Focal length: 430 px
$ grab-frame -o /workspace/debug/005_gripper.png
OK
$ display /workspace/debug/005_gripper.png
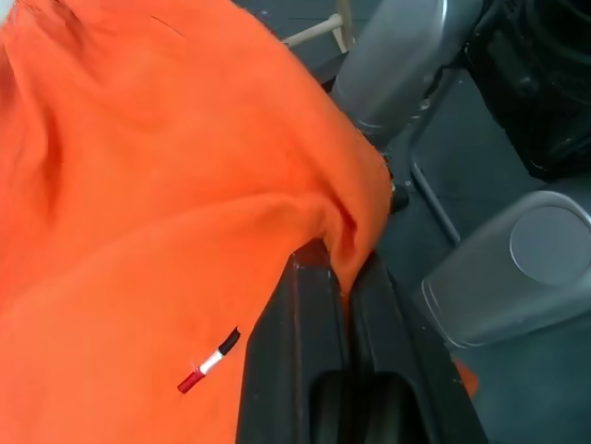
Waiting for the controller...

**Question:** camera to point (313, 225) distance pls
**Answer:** approx. 8.7 cm

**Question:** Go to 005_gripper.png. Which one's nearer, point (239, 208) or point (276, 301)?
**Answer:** point (276, 301)

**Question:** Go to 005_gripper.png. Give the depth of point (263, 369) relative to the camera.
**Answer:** approx. 6.3 cm

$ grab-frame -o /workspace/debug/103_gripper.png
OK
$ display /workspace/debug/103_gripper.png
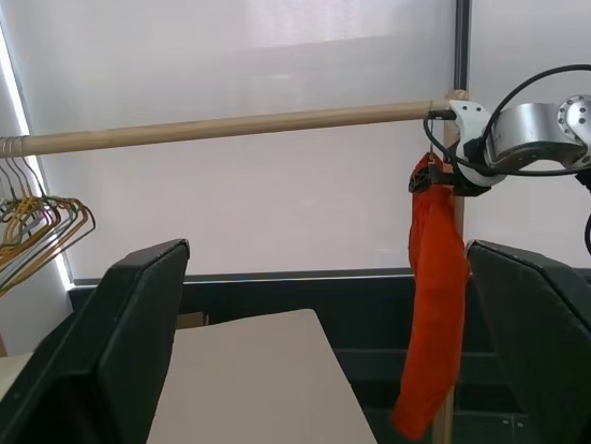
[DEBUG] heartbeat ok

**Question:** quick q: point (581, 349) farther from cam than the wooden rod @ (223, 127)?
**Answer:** no

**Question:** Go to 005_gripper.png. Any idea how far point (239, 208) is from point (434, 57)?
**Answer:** approx. 32.3 cm

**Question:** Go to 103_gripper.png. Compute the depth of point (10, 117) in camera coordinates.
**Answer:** approx. 113.6 cm

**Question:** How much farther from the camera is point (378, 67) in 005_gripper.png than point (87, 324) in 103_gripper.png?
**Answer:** 33.4 cm

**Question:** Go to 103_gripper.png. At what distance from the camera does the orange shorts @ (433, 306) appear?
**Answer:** approx. 60.5 cm

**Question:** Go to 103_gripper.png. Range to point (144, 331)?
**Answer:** approx. 7.4 cm

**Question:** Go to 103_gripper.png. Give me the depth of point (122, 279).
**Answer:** approx. 7.6 cm

